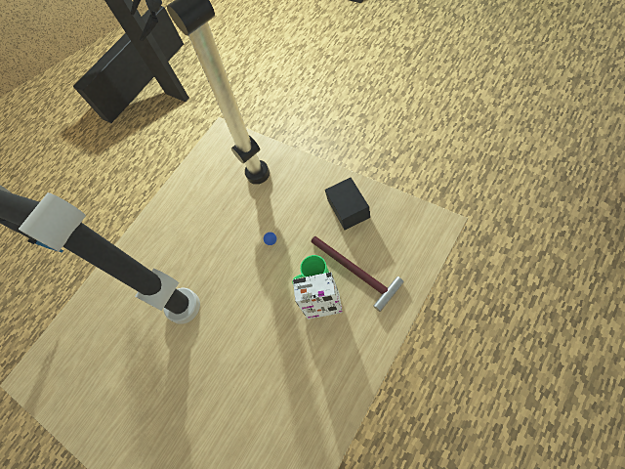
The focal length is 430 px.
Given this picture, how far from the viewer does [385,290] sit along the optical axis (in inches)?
47.88

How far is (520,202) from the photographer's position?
2.10 m

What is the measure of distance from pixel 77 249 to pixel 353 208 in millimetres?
743

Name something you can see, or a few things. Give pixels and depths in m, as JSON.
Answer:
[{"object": "hammer", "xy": [362, 275], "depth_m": 1.249}, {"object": "box", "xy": [348, 203], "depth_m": 1.310}]

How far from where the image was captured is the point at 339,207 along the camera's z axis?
4.296 feet

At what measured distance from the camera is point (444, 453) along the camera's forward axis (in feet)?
5.54

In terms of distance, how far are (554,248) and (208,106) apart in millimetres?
2152

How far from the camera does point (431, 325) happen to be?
1.92 m

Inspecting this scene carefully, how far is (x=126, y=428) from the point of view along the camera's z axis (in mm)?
1197

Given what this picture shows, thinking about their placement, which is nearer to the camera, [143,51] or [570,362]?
[570,362]

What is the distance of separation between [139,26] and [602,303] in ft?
8.68

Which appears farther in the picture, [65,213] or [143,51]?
[143,51]

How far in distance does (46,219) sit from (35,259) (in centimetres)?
197.9

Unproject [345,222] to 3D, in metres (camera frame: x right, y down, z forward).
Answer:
(0.100, -0.037, 1.309)

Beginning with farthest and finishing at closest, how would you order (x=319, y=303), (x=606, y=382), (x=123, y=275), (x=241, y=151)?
(x=606, y=382)
(x=241, y=151)
(x=319, y=303)
(x=123, y=275)

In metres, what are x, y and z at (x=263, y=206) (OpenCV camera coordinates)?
(-0.166, -0.094, 1.445)

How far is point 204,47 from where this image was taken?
92.5 cm

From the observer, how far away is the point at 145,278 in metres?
1.09
